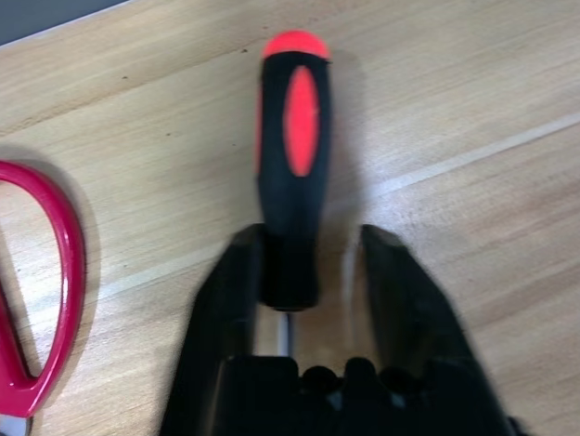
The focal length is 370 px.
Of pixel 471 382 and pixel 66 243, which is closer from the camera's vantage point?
pixel 471 382

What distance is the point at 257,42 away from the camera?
0.131 metres

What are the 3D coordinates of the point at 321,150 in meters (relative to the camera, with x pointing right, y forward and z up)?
(0.009, 0.109, 0.020)

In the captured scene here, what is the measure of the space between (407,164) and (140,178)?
0.303 ft

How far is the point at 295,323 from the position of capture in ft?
0.406

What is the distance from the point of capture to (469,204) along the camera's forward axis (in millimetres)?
122

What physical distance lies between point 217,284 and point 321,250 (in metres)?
0.047

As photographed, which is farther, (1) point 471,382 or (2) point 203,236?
(2) point 203,236

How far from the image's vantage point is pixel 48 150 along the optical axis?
12.9cm

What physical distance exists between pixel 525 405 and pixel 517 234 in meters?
0.054

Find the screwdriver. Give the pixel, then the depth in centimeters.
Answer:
(294, 171), 10.7 centimeters

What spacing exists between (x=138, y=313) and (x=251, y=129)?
7.4 cm

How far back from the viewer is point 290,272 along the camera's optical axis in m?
0.107

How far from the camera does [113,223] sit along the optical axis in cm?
12.6

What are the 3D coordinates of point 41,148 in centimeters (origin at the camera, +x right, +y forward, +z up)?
(-8.9, 12.9, 2.5)

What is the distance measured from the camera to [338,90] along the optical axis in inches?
5.05

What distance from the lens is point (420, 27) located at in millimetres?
129

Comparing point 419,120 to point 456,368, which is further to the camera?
point 419,120
